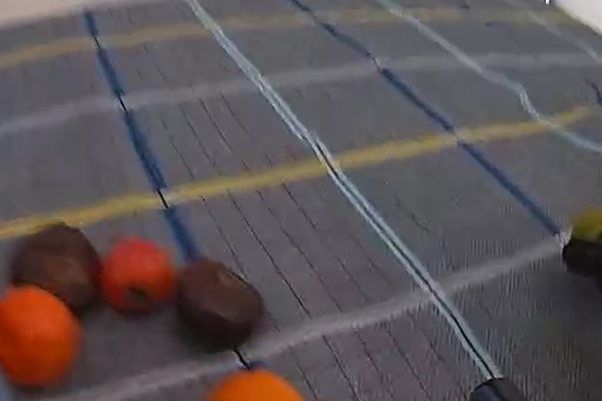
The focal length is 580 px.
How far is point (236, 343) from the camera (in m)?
0.236
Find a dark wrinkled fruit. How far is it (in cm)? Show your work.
Pixel: (221, 309)
Edges: (178, 281), (254, 330)
Size in pixels = √((254 - 178)² + (330 - 281)²) = 90 px
Physical size ≈ 3.7 cm
Depth = focal length × physical size / size in pixels = 580 × 3.7 / 90 = 23.8 cm
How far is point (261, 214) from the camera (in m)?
0.309
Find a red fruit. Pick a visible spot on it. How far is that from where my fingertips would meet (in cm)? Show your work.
Where the fingertips would meet: at (225, 367), depth ≈ 13.1 cm
Red fruit: at (137, 280), depth ≈ 24.0 cm
Forward = object depth - fingertip depth = 24.0 - 13.1 = 10.9 cm
Right of the fingertips ≈ -3.7 cm
Down from the fingertips ≈ -0.8 cm
Distance = √(forward² + right² + down²) = √(10.9² + (-3.7)² + (-0.8)²) = 11.5 cm
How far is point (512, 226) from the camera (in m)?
0.308
